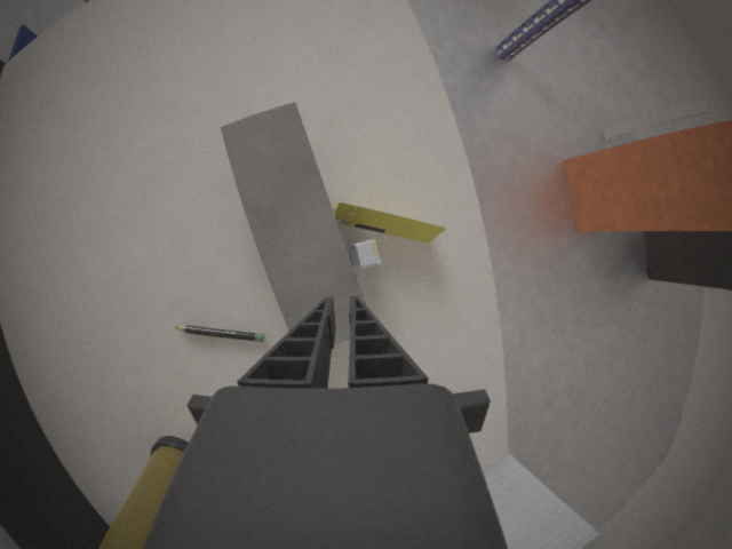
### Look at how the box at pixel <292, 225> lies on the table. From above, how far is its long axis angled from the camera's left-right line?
Approximately 70°

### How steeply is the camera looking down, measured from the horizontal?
Approximately 77°

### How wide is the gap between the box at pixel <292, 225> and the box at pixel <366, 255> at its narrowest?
Approximately 0.5 in

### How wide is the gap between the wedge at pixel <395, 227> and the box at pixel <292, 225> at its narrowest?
Approximately 0.2 in

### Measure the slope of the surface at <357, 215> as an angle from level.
Approximately 70°

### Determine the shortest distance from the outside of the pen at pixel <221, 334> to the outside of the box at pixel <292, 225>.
Approximately 1.7 in

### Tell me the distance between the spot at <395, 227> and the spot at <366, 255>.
Approximately 2.5 in

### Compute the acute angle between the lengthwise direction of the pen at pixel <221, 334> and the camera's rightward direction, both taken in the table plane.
Approximately 6°

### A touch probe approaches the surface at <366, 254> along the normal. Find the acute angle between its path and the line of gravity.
Approximately 0°

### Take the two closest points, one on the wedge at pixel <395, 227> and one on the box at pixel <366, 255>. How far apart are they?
Approximately 0.6 in

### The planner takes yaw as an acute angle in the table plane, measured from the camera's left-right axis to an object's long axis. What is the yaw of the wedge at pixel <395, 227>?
Approximately 11°

